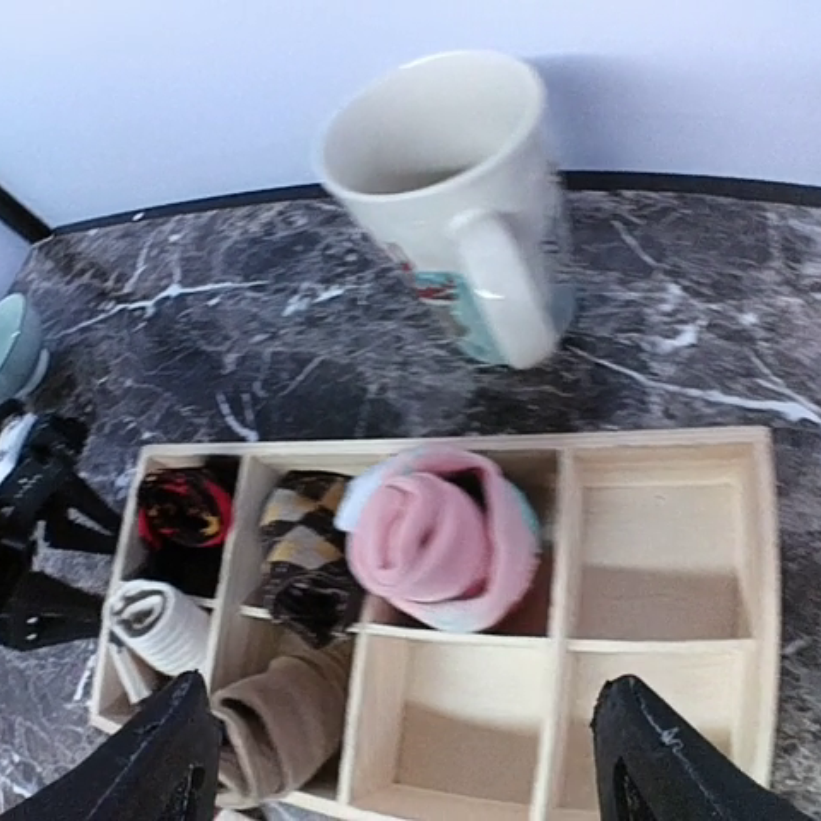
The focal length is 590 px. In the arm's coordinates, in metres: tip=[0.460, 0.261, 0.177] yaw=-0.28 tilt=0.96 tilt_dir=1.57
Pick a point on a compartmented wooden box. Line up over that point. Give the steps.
Compartmented wooden box: pixel (655, 589)
Going straight down, the gripper lands at: (550, 688)
Error right in the image ≈ 0.049 m
Error up in the image ≈ 0.039 m
Image right, in the arm's axes = (cos(yaw), sin(yaw)) = (cos(-0.28), sin(-0.28)) = (0.961, -0.276)
Image up, in the arm's axes = (-sin(yaw), cos(yaw)) = (0.276, 0.961)
Move = error right * image right + error up * image up = 0.049 * (0.961, -0.276) + 0.039 * (0.276, 0.961) = (0.058, 0.024) m
Goal = tip + move = (0.460, 0.261) + (0.058, 0.024) = (0.518, 0.285) m
Distance to move = sqrt(0.058^2 + 0.024^2) = 0.063 m
Lined up to begin with (within 0.02 m)? 0.063 >= 0.02, so no
